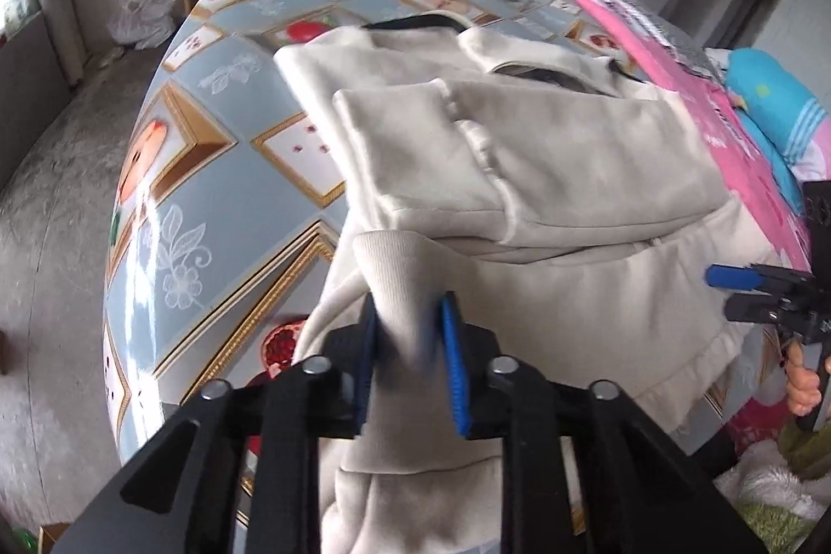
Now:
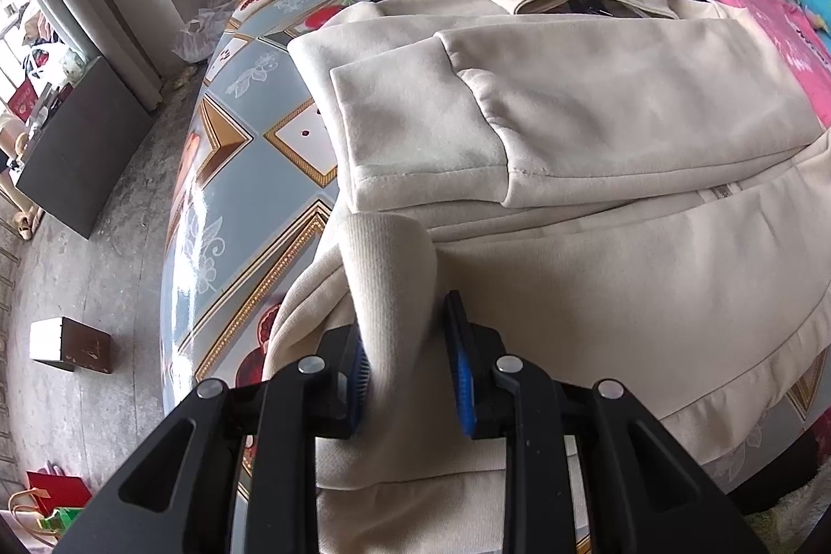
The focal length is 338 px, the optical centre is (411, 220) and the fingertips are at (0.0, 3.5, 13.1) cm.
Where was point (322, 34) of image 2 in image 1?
[317, 51]
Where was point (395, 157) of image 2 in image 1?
[415, 192]
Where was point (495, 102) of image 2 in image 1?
[490, 155]
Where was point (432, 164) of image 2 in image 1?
[453, 203]
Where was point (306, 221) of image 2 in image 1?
[306, 242]
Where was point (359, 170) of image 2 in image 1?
[389, 199]
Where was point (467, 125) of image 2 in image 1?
[471, 172]
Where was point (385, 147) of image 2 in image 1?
[402, 180]
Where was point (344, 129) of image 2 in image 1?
[356, 155]
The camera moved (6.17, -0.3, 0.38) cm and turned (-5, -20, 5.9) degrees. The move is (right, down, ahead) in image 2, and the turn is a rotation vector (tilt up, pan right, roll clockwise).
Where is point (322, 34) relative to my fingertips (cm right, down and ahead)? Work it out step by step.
Same point in image 1: (317, 51)
Lens distortion: large, but it mostly cancels out here
With the camera's turn undone = (317, 51) rotated by (5, 20, -5.9) degrees = (417, 25)
Parallax in x = 417 - 322 = 95 px
Pixels from centre = 417 - 411 = 6 px
Depth = (focal length · move right - pixels from centre · move ahead) / parallax = (338 · 6.17 - 6 · 0.38) / 95 = (2085.46 - 2.28) / 95 = 2083.18 / 95 = 21.9 cm
Right of the camera ≈ -6.7 cm
Down from the camera ≈ -13.8 cm
From the fingertips = (right, down, depth) - fingertips = (-6.7, -13.8, 21.9) - (0.0, 3.5, 13.1) = (-6.7, -17.3, 8.8) cm
If I closed now, would that point be between the fingertips? no
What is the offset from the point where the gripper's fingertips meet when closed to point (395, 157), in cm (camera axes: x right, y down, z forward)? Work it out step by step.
Same point in image 1: (415, 192)
Lens distortion: small
With the camera's turn undone = (415, 192) rotated by (5, 20, -5.9) degrees = (534, 152)
Parallax in x = 534 - 395 = 139 px
Pixels from centre = 534 - 411 = 123 px
Depth = (focal length · move right - pixels from centre · move ahead) / parallax = (338 · 6.17 - 123 · 0.38) / 139 = (2085.46 - 46.74) / 139 = 2038.72 / 139 = 14.7 cm
Right of the camera = (x - centre x) · depth / focal length = (395 - 411) · 14.7 / 338 = -0.7 cm
Down from the camera = (y - centre y) · depth / focal length = (157 - 220) · 14.7 / 338 = -2.7 cm
From the fingertips = (right, down, depth) - fingertips = (-0.7, -2.7, 14.7) - (0.0, 3.5, 13.1) = (-0.7, -6.2, 1.6) cm
If I closed now, would that point be between the fingertips? no
